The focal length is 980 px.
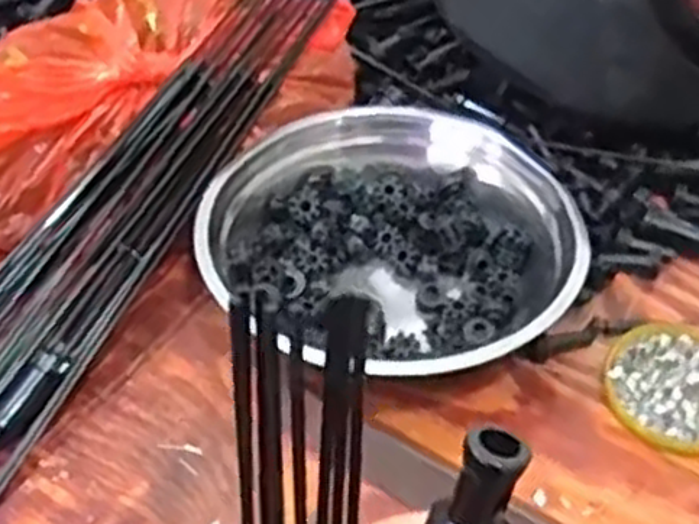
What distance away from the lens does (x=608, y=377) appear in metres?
0.56

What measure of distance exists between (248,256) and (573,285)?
19.5 cm

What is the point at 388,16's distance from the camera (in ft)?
2.68

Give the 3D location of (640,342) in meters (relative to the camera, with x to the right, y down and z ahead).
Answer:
(0.171, 0.047, 0.575)

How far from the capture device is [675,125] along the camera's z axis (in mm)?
681

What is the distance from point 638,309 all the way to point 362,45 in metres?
0.32

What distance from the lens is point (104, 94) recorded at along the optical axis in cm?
64.0

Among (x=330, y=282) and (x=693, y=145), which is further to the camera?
(x=693, y=145)

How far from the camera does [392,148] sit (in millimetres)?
636

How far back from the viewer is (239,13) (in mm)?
678

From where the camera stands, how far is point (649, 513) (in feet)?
1.65

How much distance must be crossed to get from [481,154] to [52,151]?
0.28m

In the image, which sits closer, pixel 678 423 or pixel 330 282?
pixel 678 423

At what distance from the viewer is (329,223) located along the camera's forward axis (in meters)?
0.63

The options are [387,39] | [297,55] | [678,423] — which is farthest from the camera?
[387,39]

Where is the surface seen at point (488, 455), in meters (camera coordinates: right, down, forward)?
(0.027, 0.038, 0.193)

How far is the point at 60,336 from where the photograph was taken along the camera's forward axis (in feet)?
1.82

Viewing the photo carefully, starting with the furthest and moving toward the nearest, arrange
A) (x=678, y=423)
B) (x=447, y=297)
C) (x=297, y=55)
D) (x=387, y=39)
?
(x=387, y=39) > (x=297, y=55) > (x=447, y=297) > (x=678, y=423)

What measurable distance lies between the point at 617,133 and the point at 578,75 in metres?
0.06

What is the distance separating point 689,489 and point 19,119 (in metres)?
0.45

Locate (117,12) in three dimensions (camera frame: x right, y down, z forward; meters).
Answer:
(-0.159, -0.172, 0.675)

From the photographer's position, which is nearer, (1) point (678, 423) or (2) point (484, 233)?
(1) point (678, 423)

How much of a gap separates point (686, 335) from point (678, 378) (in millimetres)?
33
